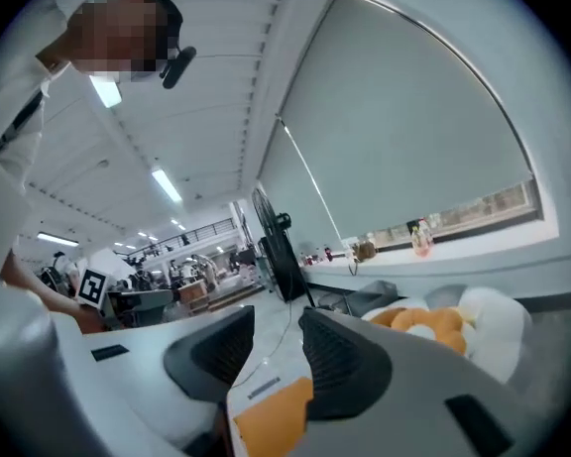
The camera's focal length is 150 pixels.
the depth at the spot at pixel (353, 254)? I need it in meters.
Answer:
Close to 1.448 m.
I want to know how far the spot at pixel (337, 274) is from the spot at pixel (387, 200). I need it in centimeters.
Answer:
About 93.0 cm.
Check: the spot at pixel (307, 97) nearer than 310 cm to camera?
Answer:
yes
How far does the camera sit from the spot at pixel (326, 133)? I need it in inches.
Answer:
Maybe 53.6 in.
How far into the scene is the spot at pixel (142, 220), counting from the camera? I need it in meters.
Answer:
Approximately 3.101 m.
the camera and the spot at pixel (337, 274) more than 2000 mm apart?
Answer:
no
